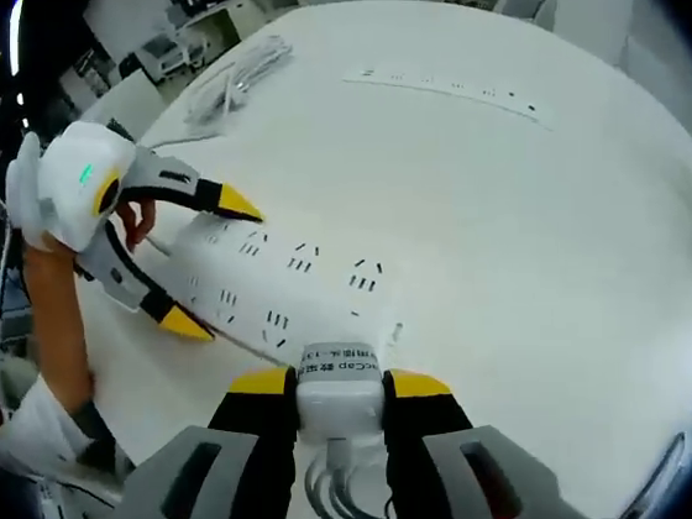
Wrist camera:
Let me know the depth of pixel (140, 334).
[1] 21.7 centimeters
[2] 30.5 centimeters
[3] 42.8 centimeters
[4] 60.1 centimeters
[1]
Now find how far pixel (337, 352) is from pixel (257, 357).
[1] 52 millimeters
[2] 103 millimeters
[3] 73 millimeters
[2]
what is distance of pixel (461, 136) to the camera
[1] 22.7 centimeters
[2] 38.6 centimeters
[1]
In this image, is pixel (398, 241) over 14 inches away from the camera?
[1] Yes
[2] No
[2]
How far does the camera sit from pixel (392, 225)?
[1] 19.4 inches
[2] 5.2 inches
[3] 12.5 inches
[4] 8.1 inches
[4]
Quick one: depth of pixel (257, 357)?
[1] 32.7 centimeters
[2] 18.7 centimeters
[2]
